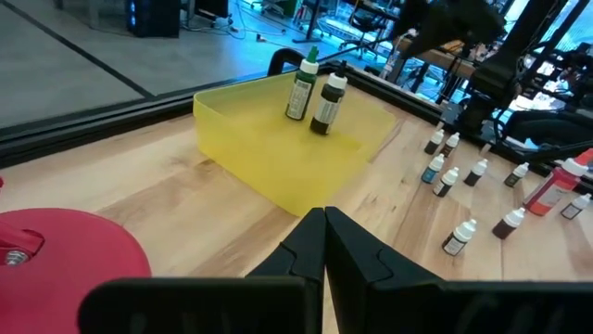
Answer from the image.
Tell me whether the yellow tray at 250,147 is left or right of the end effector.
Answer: Left
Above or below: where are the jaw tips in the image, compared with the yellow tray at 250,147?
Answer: Below
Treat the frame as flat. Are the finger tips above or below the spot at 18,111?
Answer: Below
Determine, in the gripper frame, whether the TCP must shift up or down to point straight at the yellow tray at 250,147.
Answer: Down
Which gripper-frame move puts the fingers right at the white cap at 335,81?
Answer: Right 44 mm, up 27 mm, forward 367 mm
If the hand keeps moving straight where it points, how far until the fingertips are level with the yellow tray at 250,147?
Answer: About 210 mm
